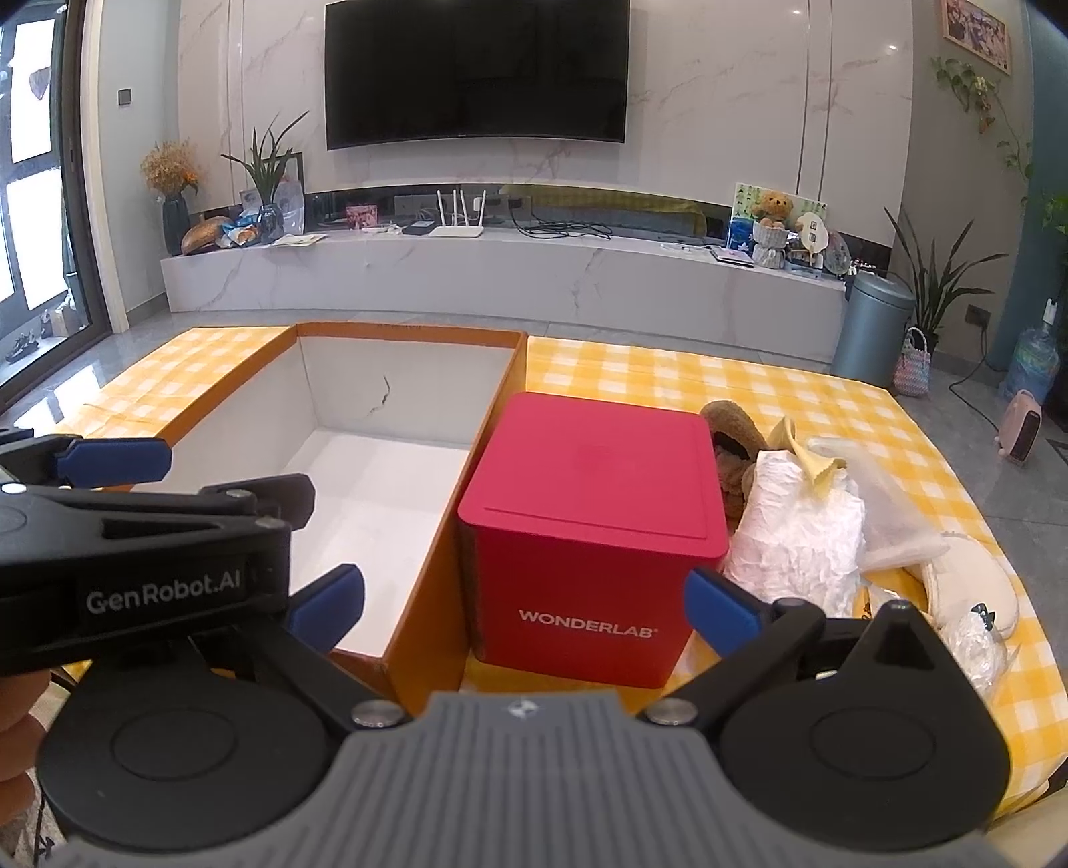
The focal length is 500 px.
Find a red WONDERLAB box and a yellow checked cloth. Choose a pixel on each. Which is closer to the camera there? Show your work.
Red WONDERLAB box: at (588, 535), depth ≈ 19.4 cm
Yellow checked cloth: at (668, 374), depth ≈ 56.0 cm
Depths: 19.4 < 56.0
Closer: red WONDERLAB box
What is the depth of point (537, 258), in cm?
161.7
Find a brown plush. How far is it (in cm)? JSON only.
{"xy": [735, 435], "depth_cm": 31.6}
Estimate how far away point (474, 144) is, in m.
1.628
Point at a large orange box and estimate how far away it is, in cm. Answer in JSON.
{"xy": [428, 588], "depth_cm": 18.6}
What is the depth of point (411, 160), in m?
1.698
